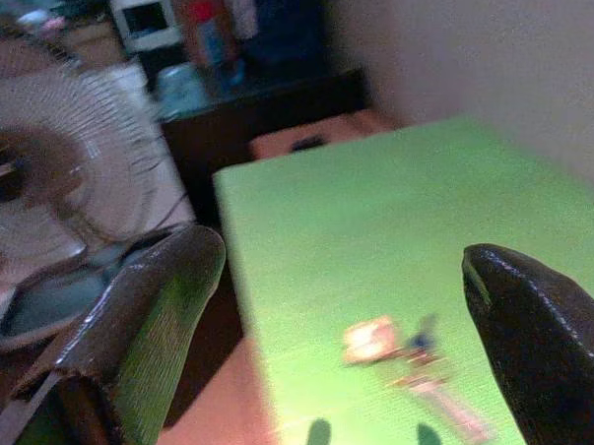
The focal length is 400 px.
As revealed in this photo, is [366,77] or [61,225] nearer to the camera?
[61,225]

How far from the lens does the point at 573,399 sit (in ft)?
0.205

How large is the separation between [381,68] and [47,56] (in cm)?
63.0

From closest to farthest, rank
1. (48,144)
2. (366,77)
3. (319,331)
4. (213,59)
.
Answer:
(319,331) → (48,144) → (366,77) → (213,59)

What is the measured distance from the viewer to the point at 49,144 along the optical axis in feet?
2.039

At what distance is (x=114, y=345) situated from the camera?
61mm

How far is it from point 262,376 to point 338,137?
24.73 inches

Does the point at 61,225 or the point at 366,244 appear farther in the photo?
the point at 61,225

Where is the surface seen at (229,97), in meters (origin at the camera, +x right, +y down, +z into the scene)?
(-0.153, -0.281, 0.901)

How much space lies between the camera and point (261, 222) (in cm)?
49.7

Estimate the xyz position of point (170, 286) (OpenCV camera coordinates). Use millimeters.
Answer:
(-23, 12, 75)

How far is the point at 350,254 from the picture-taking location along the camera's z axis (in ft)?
1.418

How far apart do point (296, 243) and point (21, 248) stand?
542 millimetres

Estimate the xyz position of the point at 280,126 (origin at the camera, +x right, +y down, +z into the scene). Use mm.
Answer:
(-39, -223, 929)

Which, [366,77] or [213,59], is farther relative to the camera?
[213,59]

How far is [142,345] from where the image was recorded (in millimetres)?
65

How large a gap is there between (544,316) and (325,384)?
0.274 meters

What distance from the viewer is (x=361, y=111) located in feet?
3.120

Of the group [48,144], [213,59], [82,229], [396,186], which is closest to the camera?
[396,186]

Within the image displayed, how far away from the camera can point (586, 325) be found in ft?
0.208

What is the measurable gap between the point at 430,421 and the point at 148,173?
1.884 feet

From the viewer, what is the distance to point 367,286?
1.287ft

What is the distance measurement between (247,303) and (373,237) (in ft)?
0.516
